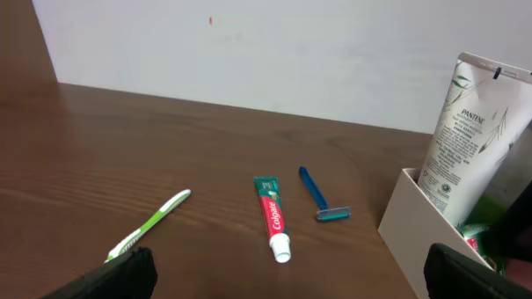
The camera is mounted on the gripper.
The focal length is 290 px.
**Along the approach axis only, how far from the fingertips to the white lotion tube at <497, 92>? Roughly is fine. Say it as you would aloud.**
one hundred thirty-seven millimetres

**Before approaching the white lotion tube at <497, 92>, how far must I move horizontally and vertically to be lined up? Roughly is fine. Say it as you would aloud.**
right by one hundred fifty-seven millimetres; up by twenty-five millimetres

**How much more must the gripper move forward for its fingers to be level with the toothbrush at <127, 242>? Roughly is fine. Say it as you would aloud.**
one hundred fifty-one millimetres

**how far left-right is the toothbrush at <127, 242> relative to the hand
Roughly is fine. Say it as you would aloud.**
left by one hundred fifty-nine millimetres

